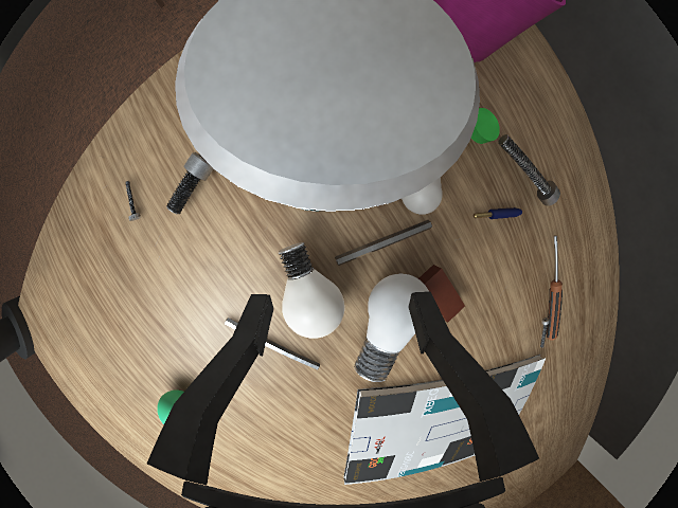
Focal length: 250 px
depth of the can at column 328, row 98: 1.4 inches
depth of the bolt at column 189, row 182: 5.2 inches
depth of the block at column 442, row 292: 6.5 inches
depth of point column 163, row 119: 5.2 inches
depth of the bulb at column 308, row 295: 5.2 inches
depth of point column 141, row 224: 5.6 inches
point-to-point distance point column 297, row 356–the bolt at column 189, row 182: 5.5 inches
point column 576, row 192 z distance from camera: 7.3 inches
